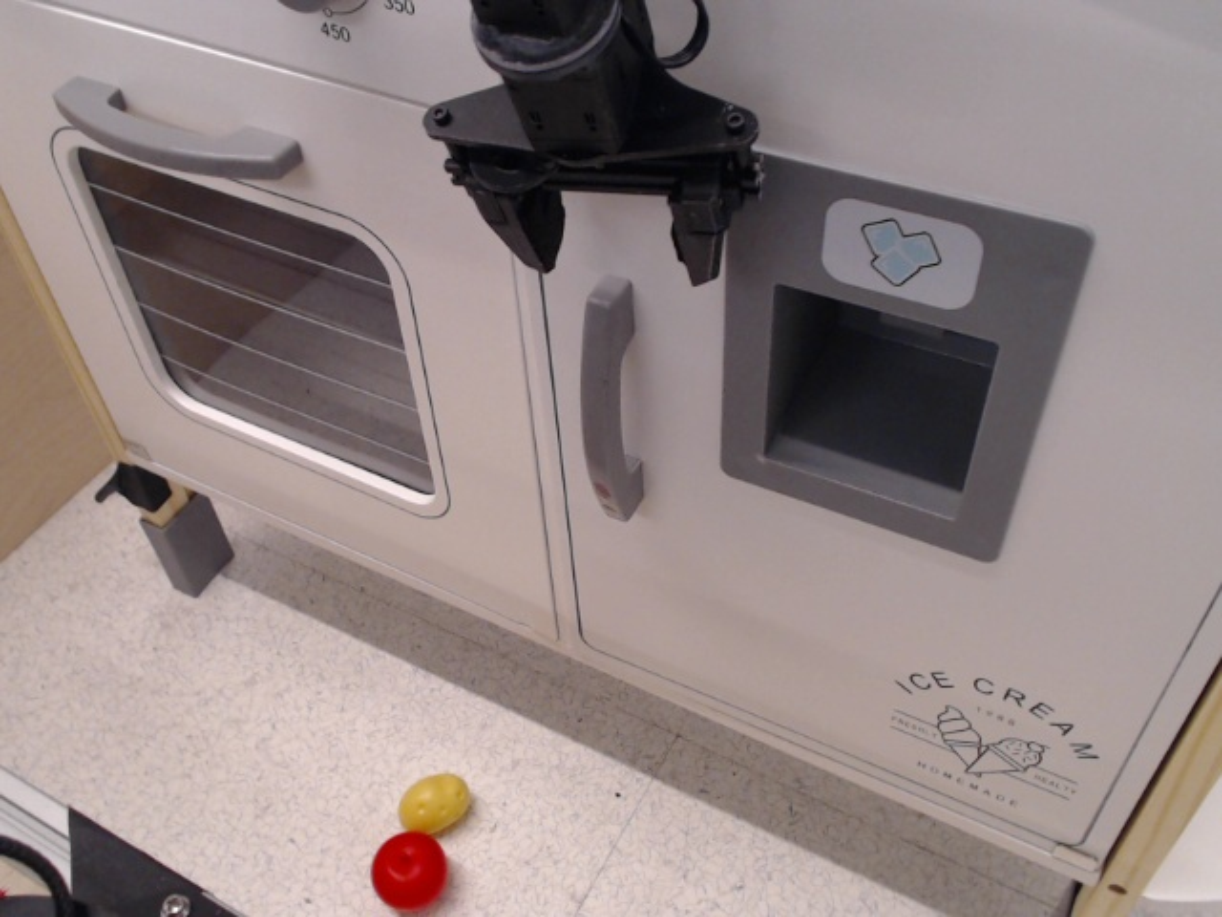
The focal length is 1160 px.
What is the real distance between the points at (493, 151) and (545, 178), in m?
0.018
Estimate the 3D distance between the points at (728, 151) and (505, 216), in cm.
8.1
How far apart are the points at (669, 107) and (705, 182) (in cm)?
2.4
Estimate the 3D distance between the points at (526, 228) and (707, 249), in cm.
6.1
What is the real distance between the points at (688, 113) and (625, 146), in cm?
2.1
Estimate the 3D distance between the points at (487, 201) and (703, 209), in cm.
7.1
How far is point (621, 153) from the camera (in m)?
0.337
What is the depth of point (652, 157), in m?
0.337
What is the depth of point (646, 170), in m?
0.355
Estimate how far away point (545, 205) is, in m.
0.396
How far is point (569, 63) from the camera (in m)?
0.297
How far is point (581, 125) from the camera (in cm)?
32.8
